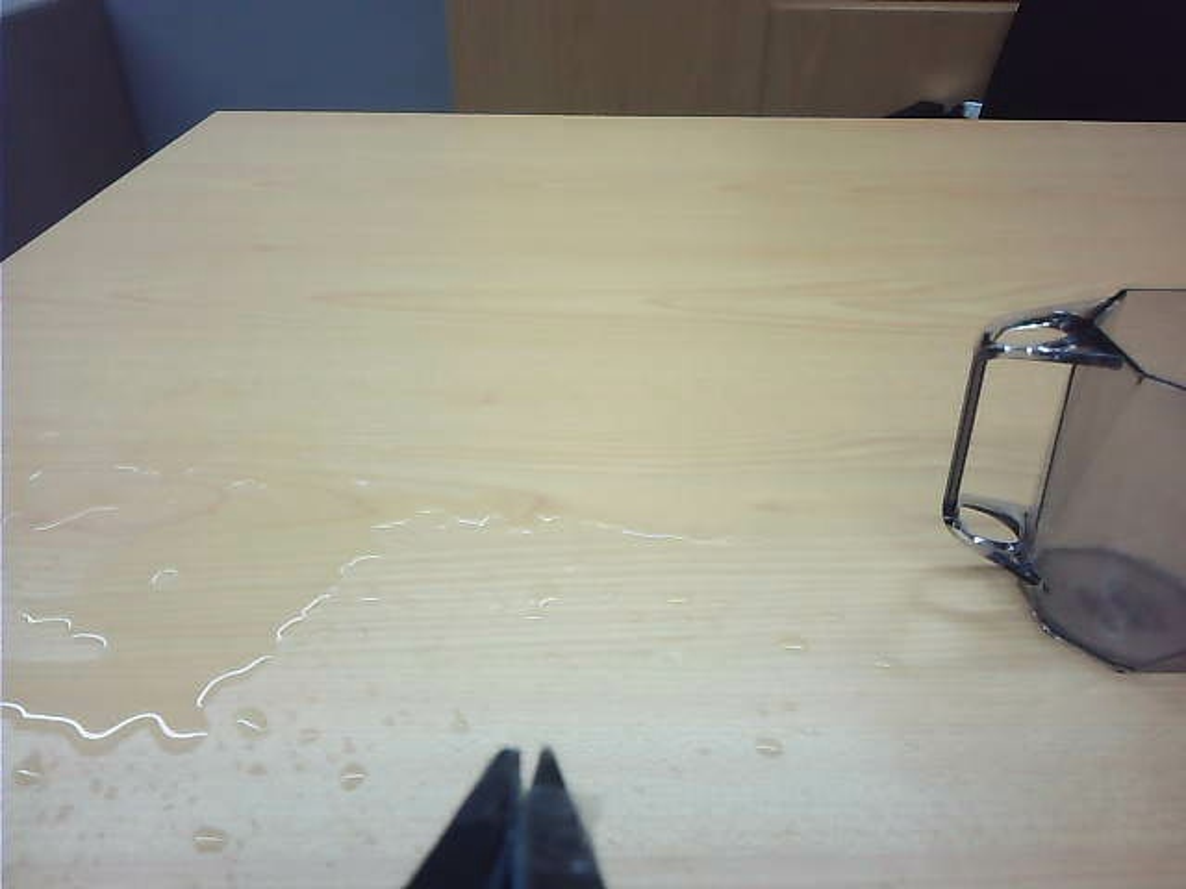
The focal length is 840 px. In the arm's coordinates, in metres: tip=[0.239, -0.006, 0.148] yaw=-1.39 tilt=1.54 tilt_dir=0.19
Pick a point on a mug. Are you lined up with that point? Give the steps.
Mug: at (1094, 489)
Where the gripper would land if it went straight down: below the picture
Offset right in the picture ~ 0.150 m
Offset up in the picture ~ 0.148 m
Picture right, in the arm's axes = (cos(yaw), sin(yaw)) = (cos(-1.39), sin(-1.39)) = (0.180, -0.984)
Picture up, in the arm's axes = (-sin(yaw), cos(yaw)) = (0.984, 0.180)
Move = offset right * picture right + offset up * picture up = 0.150 * (0.180, -0.984) + 0.148 * (0.984, 0.180) = (0.173, -0.121) m
New position = tip + move = (0.239, -0.006) + (0.173, -0.121) = (0.412, -0.127) m
Distance to move = sqrt(0.173**2 + (-0.121)**2) = 0.211 m
Lined up (within 0.02 m)? 0.211 >= 0.02, so no
